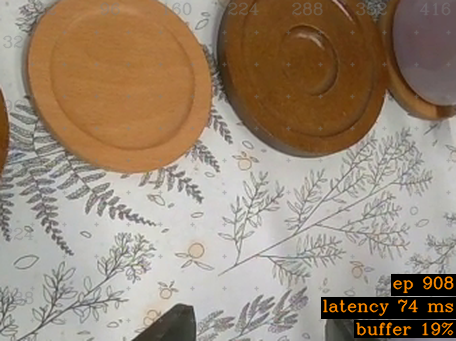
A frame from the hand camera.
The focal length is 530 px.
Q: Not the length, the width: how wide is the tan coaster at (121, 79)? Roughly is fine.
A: I'd say 89 mm.
